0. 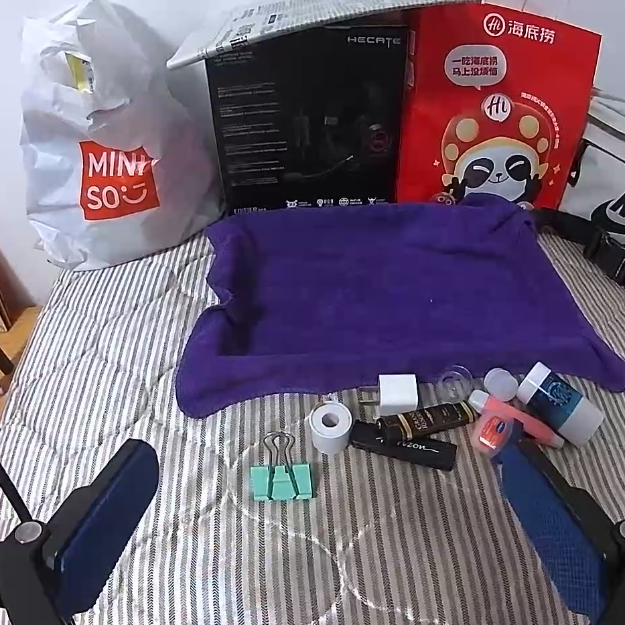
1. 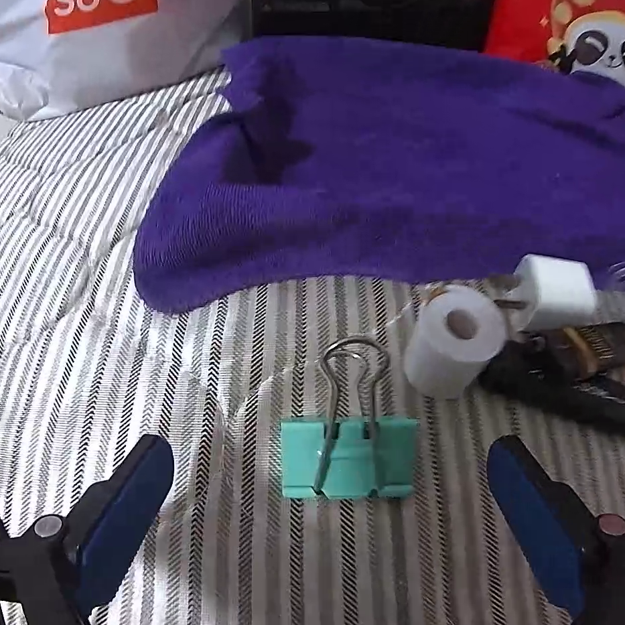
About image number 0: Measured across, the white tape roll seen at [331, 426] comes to 2.8 centimeters.
